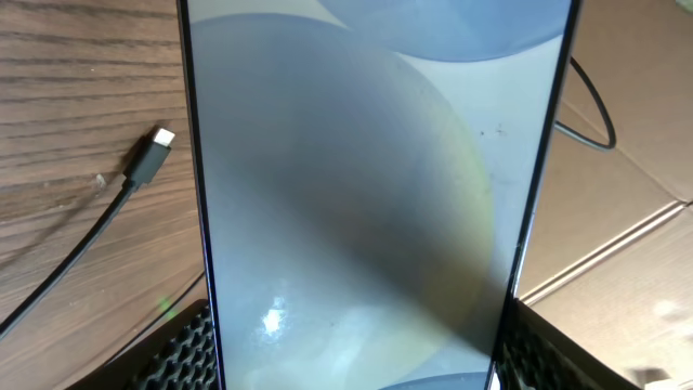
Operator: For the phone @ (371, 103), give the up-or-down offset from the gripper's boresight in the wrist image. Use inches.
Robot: 2.3 up
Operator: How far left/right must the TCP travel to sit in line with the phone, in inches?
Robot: 0.2 to the right
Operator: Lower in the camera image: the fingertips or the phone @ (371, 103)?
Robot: the fingertips
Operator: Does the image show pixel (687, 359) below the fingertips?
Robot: yes
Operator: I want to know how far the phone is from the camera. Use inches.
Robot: 2.7
